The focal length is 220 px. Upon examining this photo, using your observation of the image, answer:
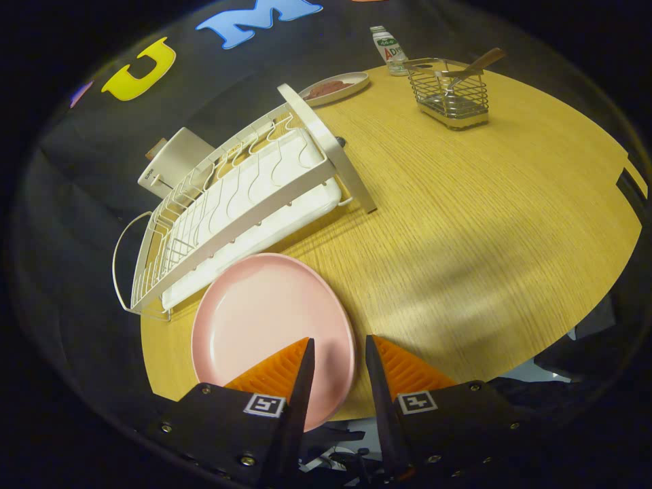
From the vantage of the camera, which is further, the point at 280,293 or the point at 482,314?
the point at 280,293

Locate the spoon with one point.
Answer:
(476, 66)

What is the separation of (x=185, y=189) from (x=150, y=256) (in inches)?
11.84

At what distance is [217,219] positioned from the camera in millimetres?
351

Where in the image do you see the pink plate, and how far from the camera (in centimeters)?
[260,319], 19.7 centimeters

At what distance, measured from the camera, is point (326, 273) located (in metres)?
0.191

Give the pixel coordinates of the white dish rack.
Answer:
(240, 204)

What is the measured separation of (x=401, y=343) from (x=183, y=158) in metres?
0.555

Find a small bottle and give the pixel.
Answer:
(389, 49)

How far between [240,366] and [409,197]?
25.0 cm

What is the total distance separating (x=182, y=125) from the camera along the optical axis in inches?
21.42

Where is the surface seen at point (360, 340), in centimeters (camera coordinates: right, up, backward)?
(2.4, -7.9, -14.5)

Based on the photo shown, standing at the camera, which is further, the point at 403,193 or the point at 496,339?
the point at 403,193

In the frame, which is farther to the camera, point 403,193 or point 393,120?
point 393,120

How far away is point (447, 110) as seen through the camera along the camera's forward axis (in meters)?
0.184

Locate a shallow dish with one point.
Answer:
[335, 88]

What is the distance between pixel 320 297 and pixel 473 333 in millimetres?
118

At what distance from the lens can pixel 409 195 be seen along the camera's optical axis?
18.8 centimetres

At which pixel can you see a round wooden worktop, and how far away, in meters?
(443, 224), 0.158 meters

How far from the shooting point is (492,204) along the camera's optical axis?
0.142 metres

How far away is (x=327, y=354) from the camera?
147 millimetres

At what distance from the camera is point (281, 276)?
0.673 ft

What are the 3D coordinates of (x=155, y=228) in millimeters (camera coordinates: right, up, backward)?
(-573, 68, -586)
